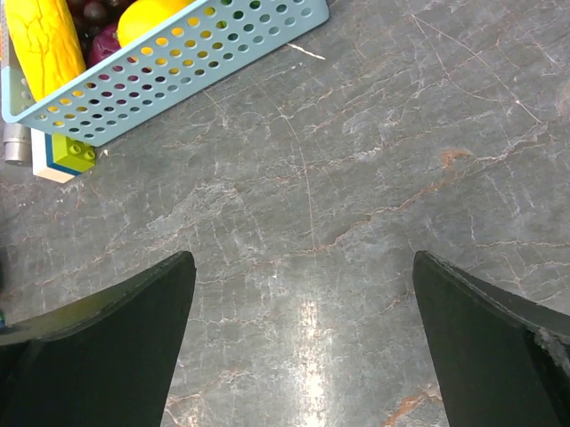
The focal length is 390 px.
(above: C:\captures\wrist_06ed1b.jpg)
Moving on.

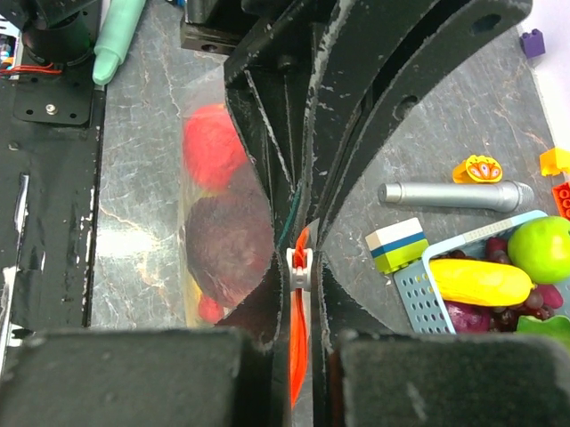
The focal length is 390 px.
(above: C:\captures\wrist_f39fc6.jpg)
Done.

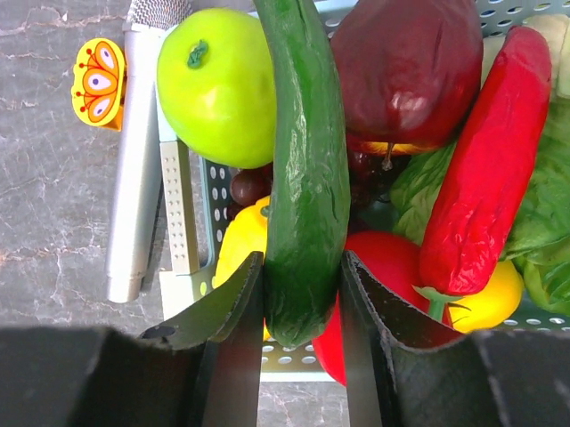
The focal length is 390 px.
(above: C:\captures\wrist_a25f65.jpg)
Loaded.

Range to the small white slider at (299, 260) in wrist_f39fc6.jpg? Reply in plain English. Estimated at 13.0 cm.
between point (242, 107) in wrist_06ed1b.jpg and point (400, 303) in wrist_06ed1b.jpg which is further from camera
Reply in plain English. Point (242, 107) in wrist_06ed1b.jpg is farther.
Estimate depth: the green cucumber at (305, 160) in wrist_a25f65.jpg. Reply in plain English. That's 11.9 cm.
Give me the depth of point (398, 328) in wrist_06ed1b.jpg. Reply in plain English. 24.6 cm or so.
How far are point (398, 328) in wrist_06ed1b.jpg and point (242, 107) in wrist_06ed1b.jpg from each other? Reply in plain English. approx 22.3 cm
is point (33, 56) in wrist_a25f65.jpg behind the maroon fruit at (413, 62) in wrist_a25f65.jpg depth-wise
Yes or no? yes
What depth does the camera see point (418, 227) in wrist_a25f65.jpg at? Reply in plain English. Around 18.9 cm.
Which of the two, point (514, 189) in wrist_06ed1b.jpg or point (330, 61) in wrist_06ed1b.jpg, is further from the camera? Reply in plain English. Point (330, 61) in wrist_06ed1b.jpg.
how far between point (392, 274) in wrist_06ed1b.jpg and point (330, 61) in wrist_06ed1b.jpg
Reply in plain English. Around 17.8 cm, point to point.
